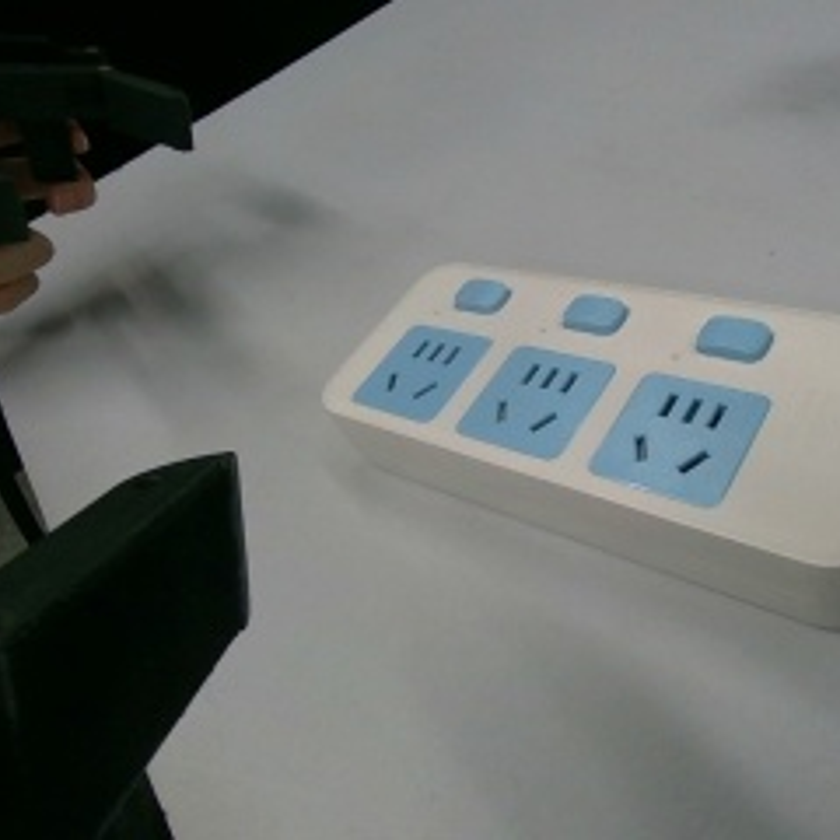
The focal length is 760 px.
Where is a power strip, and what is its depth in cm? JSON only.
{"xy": [698, 428], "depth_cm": 17.9}
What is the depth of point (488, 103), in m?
0.412
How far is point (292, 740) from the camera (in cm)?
19.3
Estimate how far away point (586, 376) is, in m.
0.203
